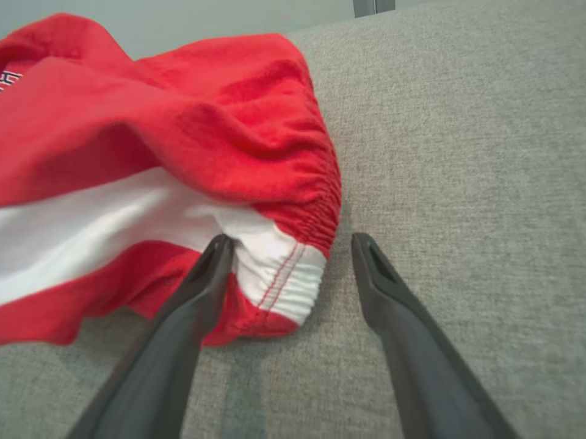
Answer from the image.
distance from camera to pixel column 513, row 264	9 cm
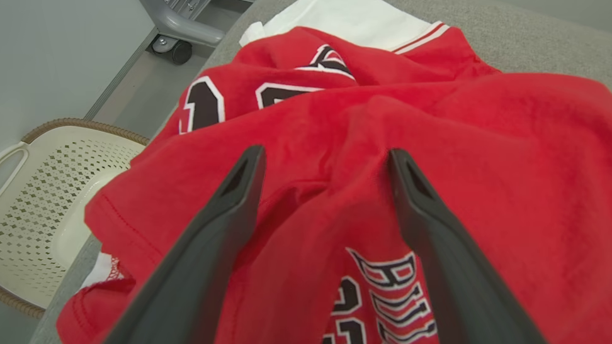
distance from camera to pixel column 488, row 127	13 cm
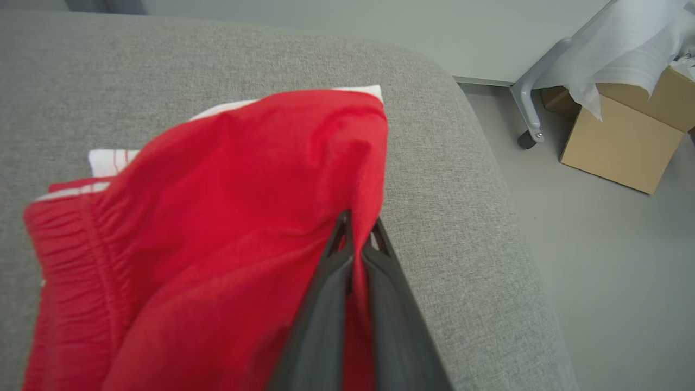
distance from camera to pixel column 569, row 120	81 cm
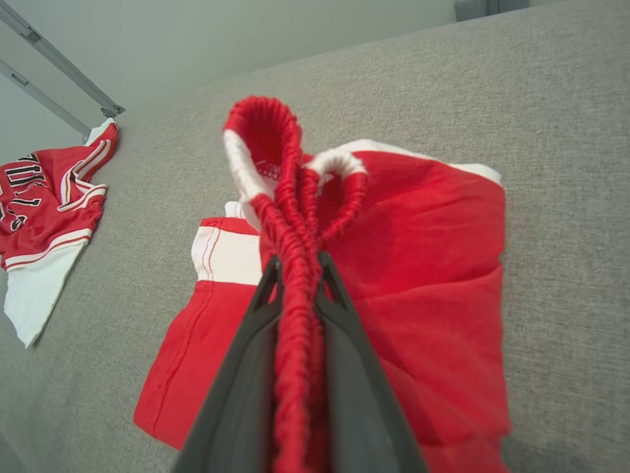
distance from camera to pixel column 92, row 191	34 cm
